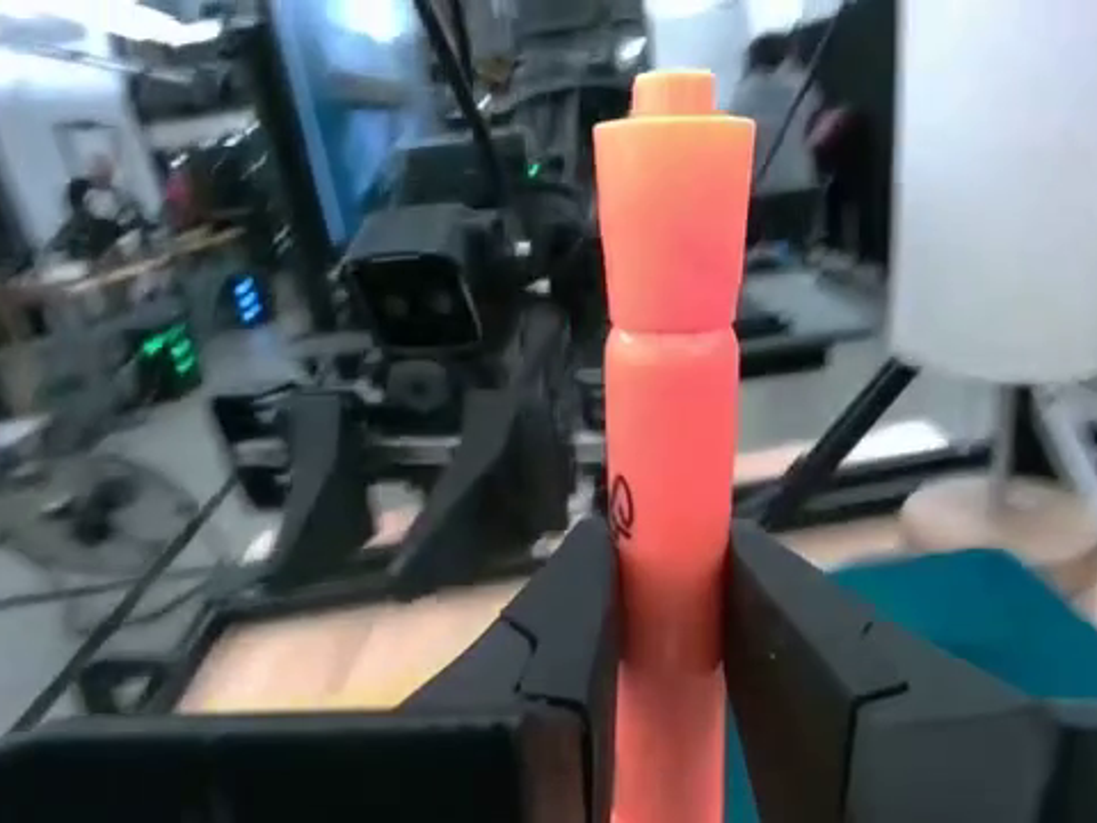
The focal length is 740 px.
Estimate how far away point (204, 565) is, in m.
2.449
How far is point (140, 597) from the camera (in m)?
2.342
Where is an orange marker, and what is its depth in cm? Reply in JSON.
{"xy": [668, 392], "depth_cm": 8.5}
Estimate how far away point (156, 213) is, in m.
4.586
